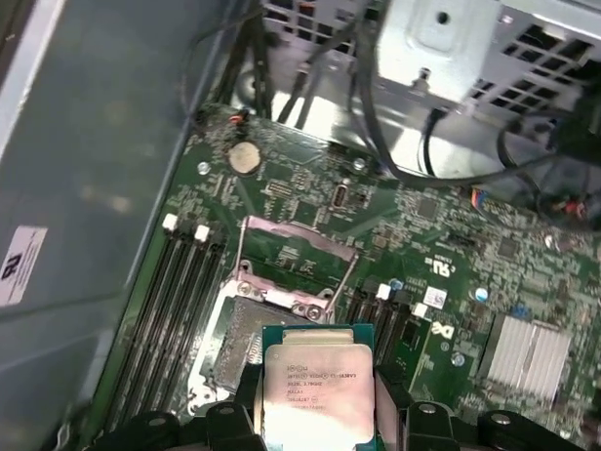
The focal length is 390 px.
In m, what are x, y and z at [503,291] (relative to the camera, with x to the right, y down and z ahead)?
(0.132, 0.043, 0.251)

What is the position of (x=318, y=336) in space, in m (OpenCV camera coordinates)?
(0.007, 0.046, 0.159)

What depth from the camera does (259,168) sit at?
0.253m

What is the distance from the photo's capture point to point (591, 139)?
190 mm

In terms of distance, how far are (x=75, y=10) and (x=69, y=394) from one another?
7.98 inches

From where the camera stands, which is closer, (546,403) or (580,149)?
(580,149)

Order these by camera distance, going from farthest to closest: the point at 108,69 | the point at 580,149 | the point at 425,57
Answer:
the point at 580,149
the point at 425,57
the point at 108,69

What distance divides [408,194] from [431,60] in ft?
0.316

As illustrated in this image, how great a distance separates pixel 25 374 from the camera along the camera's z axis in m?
0.165

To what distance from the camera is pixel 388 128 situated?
0.889ft

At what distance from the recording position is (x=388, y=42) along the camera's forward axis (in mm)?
176

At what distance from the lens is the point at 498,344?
0.777 ft

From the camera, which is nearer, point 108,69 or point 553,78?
point 108,69

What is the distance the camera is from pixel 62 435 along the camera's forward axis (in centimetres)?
21.5

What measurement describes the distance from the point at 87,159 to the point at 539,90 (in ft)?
0.820

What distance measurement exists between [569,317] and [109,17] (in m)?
0.299

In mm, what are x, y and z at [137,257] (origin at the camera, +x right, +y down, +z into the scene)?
(-102, 20, 239)

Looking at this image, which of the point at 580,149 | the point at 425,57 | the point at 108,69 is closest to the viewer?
the point at 108,69

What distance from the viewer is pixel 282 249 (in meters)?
0.249

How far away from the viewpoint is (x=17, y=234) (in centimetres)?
13.2

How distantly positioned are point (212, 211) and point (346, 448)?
0.519 ft

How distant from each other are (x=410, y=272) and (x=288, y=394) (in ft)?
0.424

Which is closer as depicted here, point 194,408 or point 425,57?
point 425,57
